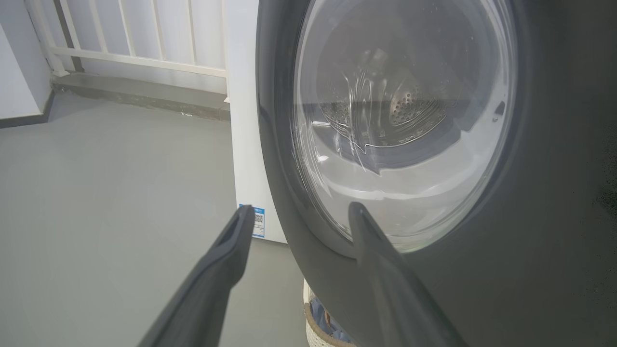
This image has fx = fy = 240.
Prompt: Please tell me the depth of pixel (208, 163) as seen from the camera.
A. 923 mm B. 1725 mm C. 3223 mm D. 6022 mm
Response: A

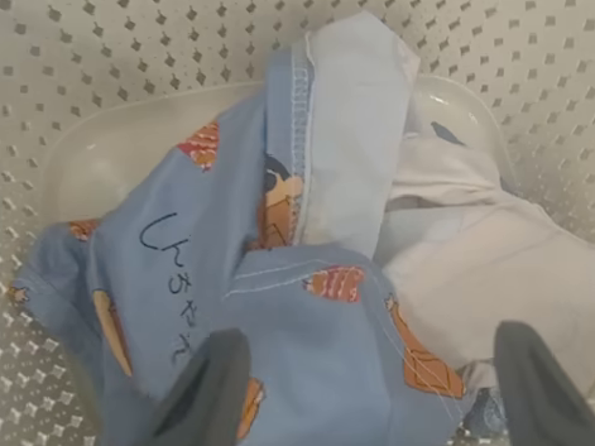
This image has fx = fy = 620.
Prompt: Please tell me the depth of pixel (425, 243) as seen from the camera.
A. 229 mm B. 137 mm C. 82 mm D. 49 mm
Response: A

